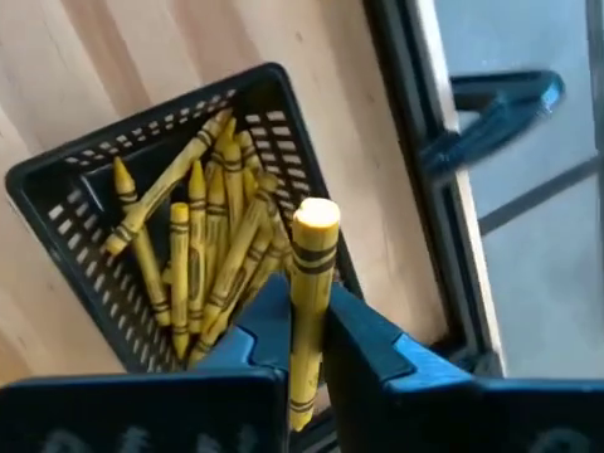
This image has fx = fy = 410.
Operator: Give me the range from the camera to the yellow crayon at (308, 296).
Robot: 8.6 cm
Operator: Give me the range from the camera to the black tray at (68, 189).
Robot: 16.5 cm
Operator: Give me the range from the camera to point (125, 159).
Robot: 19.2 cm
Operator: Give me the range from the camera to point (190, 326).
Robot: 21.5 cm
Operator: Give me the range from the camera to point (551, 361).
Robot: 184.8 cm
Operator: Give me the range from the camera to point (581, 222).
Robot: 168.2 cm
